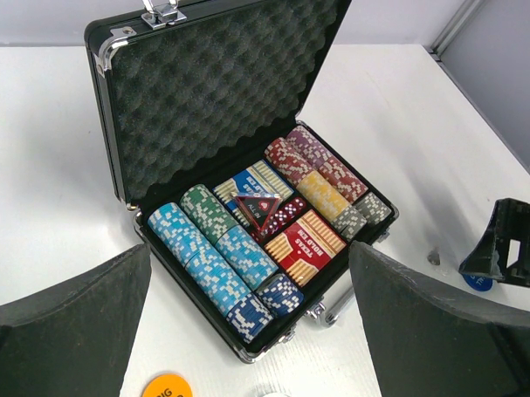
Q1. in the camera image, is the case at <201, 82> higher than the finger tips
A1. Yes.

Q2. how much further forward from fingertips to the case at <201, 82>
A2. About 216 mm.

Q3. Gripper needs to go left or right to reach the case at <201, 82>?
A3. Left.

